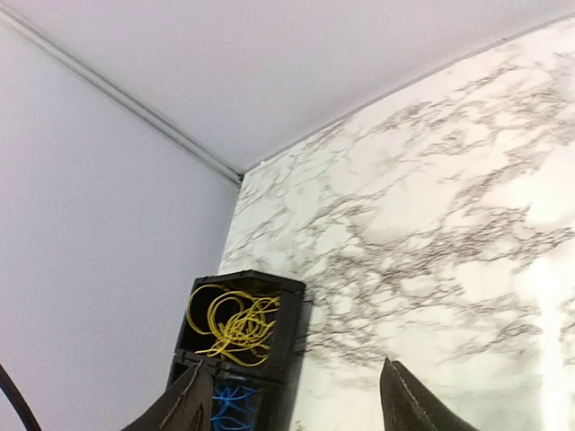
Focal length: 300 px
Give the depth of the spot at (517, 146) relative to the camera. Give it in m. From the viewpoint of this photo, the spot at (517, 146) is 0.261m away.
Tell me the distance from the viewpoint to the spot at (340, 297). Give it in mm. The z-distance from the camera to the spot at (340, 297) is 341mm.
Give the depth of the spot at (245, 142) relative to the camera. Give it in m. From the lens, the spot at (245, 142) is about 0.652m away.
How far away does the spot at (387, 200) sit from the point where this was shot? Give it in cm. The depth of the spot at (387, 200) is 36.3cm.
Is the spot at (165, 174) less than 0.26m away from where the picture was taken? nope
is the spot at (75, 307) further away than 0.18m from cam yep
